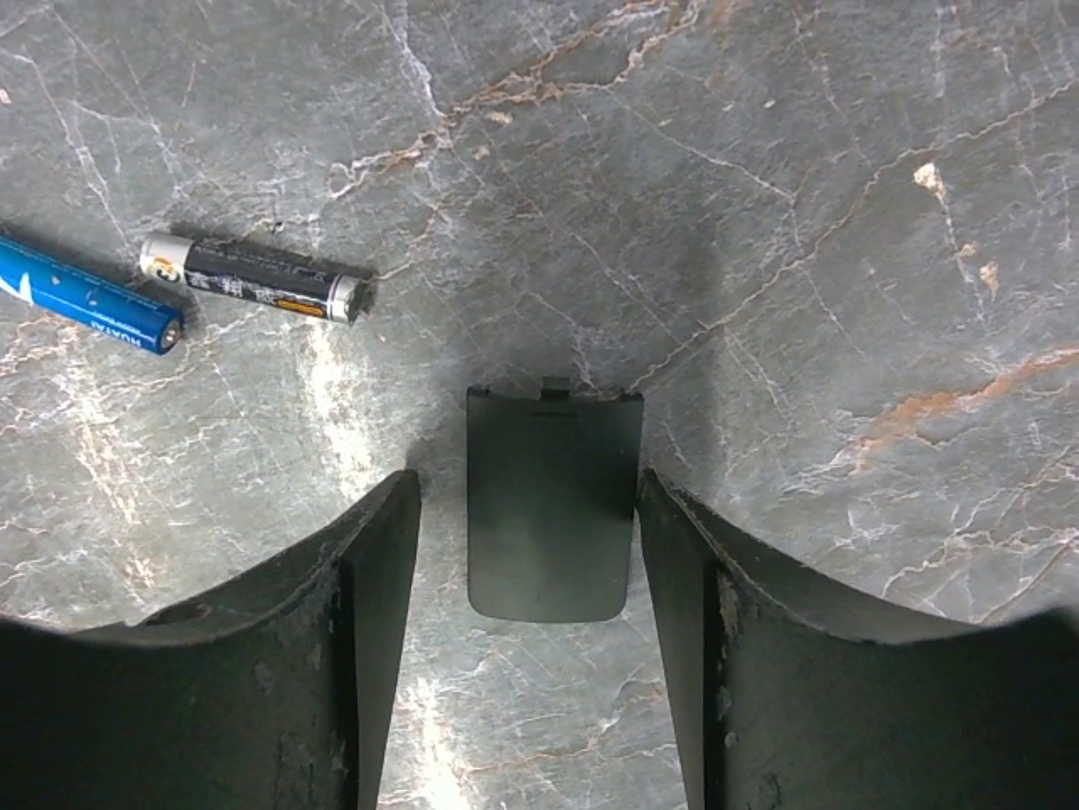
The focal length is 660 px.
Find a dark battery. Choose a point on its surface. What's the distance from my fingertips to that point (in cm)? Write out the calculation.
Where the fingertips would meet: pixel (526, 487), depth ~ 14.9 cm
Dark battery: pixel (279, 279), depth ~ 12.9 cm
Ahead = object depth - fingertip depth = 12.9 - 14.9 = -2.0 cm
Right of the fingertips ~ -4.8 cm
Down from the fingertips ~ -4.3 cm
Total distance = sqrt(ahead**2 + right**2 + down**2) = sqrt((-2.0)**2 + (-4.8)**2 + (-4.3)**2) = 6.7 cm
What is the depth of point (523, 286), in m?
0.138
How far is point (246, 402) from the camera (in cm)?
14.7
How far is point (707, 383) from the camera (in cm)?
14.4
